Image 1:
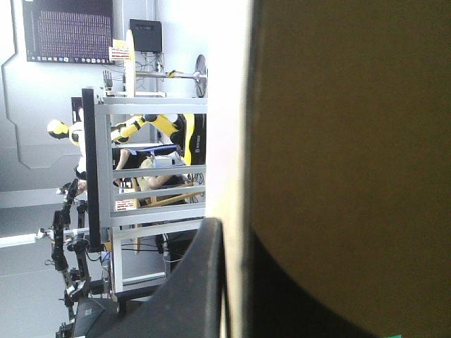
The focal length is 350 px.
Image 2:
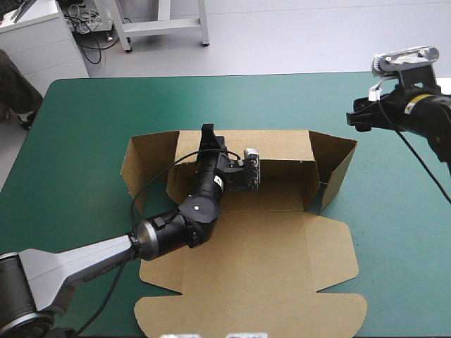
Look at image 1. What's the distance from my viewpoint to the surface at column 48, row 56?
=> It's 4.41 m away.
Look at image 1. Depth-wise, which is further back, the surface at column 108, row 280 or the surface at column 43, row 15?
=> The surface at column 43, row 15 is more distant.
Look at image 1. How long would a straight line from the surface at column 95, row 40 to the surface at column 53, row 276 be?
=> Around 2.90 m, point to point.
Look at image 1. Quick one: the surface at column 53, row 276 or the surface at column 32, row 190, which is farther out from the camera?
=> The surface at column 32, row 190 is further.
